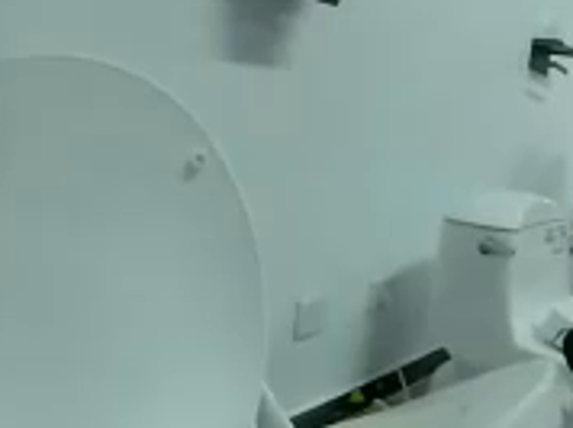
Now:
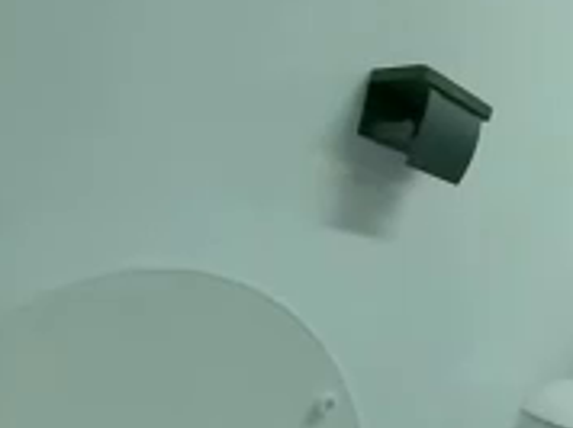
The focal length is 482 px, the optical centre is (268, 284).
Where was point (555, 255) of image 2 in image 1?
[467, 81]
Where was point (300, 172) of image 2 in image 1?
[186, 12]
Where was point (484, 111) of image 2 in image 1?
out of view
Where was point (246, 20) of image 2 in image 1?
out of view
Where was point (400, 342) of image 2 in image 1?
[316, 166]
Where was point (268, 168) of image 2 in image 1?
[155, 12]
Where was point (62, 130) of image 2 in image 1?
out of view
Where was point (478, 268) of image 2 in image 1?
[384, 93]
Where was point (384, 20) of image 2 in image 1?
out of view
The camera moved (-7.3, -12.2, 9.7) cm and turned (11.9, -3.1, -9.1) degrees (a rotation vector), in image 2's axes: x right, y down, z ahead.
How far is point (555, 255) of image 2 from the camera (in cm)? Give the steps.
Match in image 1: (467, 81)
Lens distortion: too large to triangulate
Depth by eye: about 111.5 cm
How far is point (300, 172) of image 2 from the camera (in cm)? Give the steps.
Match in image 1: (186, 12)
Lens distortion: too large to triangulate
Depth by eye: about 64.6 cm
